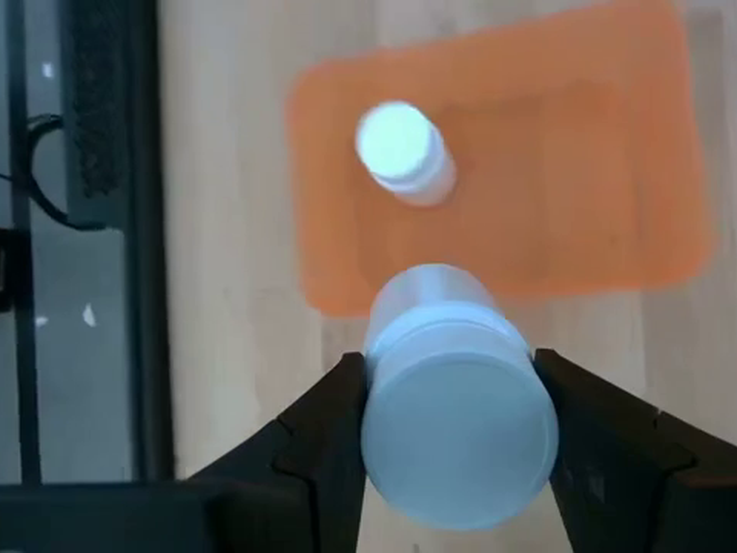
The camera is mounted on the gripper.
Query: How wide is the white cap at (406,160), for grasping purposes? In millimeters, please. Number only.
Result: 36
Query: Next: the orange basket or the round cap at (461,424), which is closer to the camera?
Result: round cap
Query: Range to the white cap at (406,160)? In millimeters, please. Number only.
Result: 228
